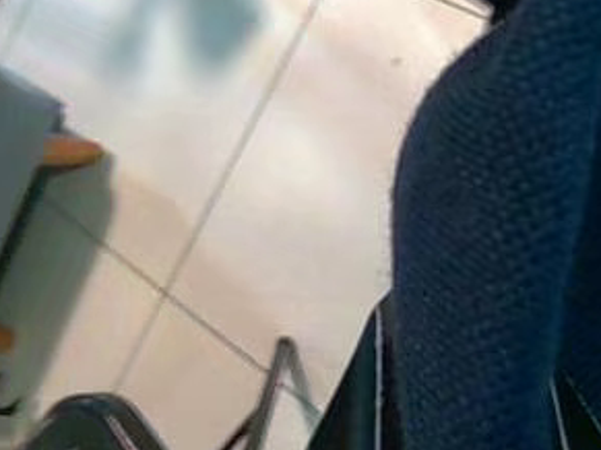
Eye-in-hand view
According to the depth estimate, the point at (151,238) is 126.7 centimetres from the camera.
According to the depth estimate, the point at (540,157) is 6.7 centimetres from the camera.
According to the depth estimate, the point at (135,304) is 126.4 centimetres from the camera.
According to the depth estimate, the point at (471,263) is 6.9 centimetres from the camera.
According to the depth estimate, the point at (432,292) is 7.2 centimetres from the camera.
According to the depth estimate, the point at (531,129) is 6.7 centimetres from the camera.
